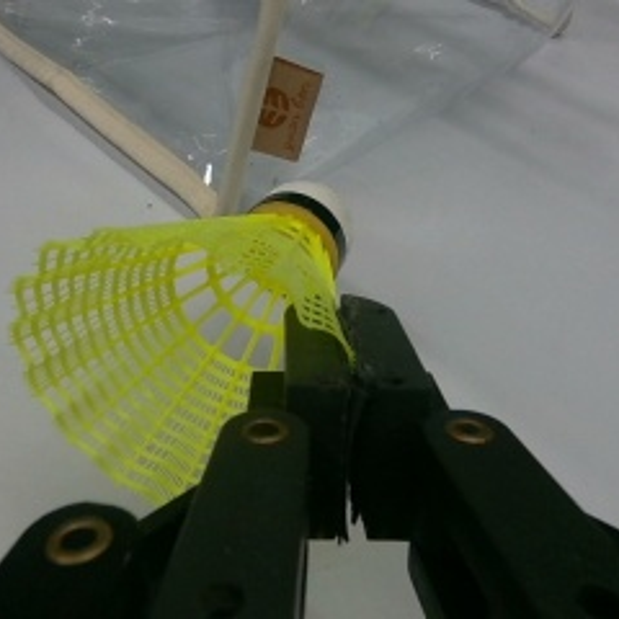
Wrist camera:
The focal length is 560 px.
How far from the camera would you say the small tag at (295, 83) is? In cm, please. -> 18.0
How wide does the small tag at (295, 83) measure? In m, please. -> 0.016
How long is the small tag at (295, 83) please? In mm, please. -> 29
